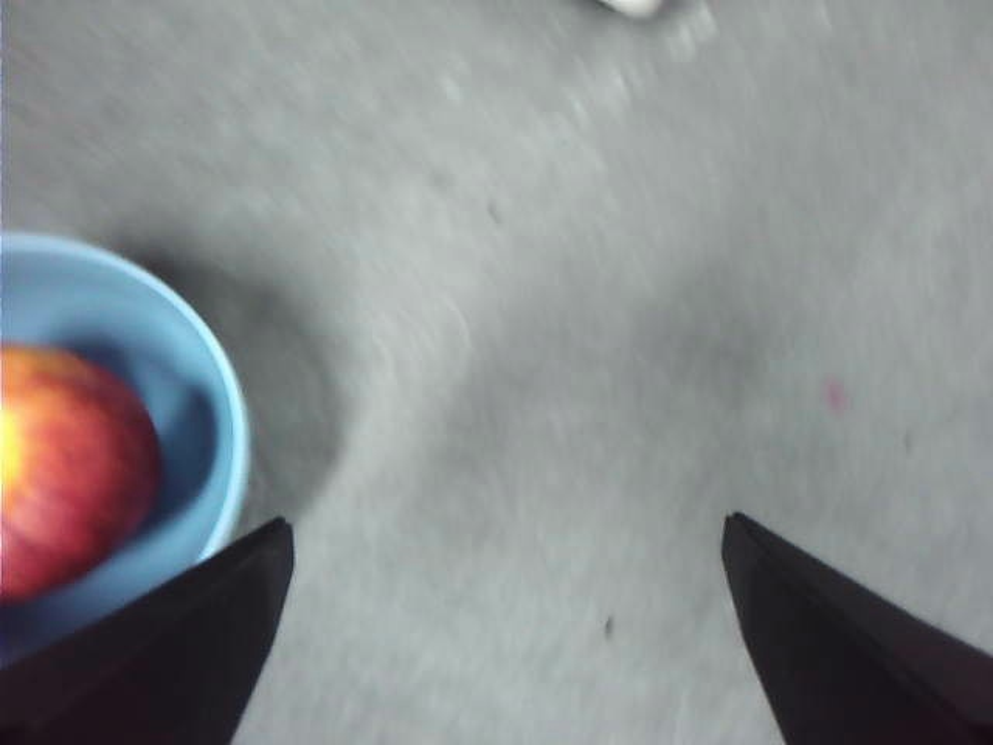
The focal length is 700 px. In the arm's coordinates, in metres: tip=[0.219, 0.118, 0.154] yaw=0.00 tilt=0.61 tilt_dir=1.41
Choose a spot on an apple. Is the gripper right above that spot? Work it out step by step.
Apple: pixel (70, 467)
Going straight down, the gripper lands at: (465, 537)
Gap right in the image ~ -0.103 m
Gap up in the image ~ 0.017 m
Image right, in the arm's axes = (cos(yaw), sin(yaw)) = (cos(0.00), sin(0.00)) = (1.000, 0.000)
Image up, in the arm's axes = (-sin(yaw), cos(yaw)) = (0.000, 1.000)
Move = gap right * image right + gap up * image up = -0.103 * (1.000, 0.000) + 0.017 * (0.000, 1.000) = (-0.103, 0.017) m
New position = tip + move = (0.219, 0.118) + (-0.103, 0.017) = (0.116, 0.135) m
Length of the move = sqrt((-0.103)**2 + 0.017**2) = 0.104 m
Lined up (within 0.02 m)? 0.104 >= 0.02, so no
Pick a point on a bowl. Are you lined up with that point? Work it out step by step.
Bowl: pixel (172, 390)
Going straight down, the gripper lands at: (465, 537)
Gap right in the image ~ -0.099 m
Gap up in the image ~ 0.047 m
Image right, in the arm's axes = (cos(yaw), sin(yaw)) = (cos(0.00), sin(0.00)) = (1.000, 0.000)
Image up, in the arm's axes = (-sin(yaw), cos(yaw)) = (0.000, 1.000)
Move = gap right * image right + gap up * image up = -0.099 * (1.000, 0.000) + 0.047 * (0.000, 1.000) = (-0.099, 0.047) m
New position = tip + move = (0.219, 0.118) + (-0.099, 0.047) = (0.120, 0.165) m
Length of the move = sqrt((-0.099)**2 + 0.047**2) = 0.110 m
Lined up (within 0.02 m)? 0.110 >= 0.02, so no
